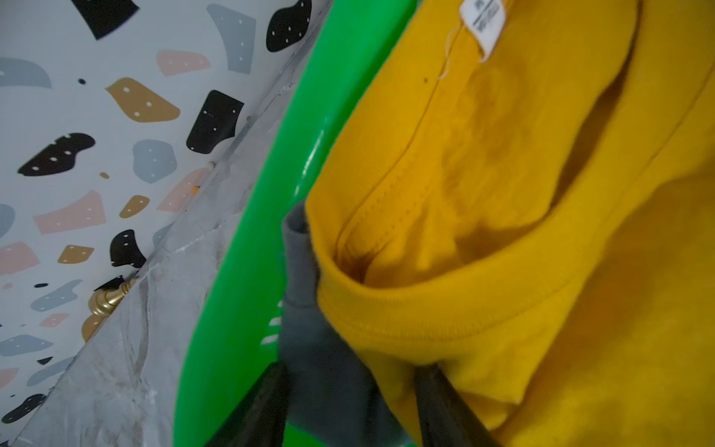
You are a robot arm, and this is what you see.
Prompt: How far back from the lens is the brass knob at 105,300?
Response: approximately 25.1 cm

Prompt: Now find how far the brass knob at 105,300 is from the point at 590,113.
Response: approximately 38.1 cm

Prompt: farther from camera: the point at 526,114 or the point at 109,181?
Response: the point at 109,181

Prompt: What's the depth of the point at 203,381 in this frame?
Response: approximately 8.3 cm

Prompt: does the point at 590,113 exceed 5 cm in distance from the camera
Response: yes

Prompt: Determine whether the point at 594,114 is positioned farther from the camera than the point at 61,244.
Response: no

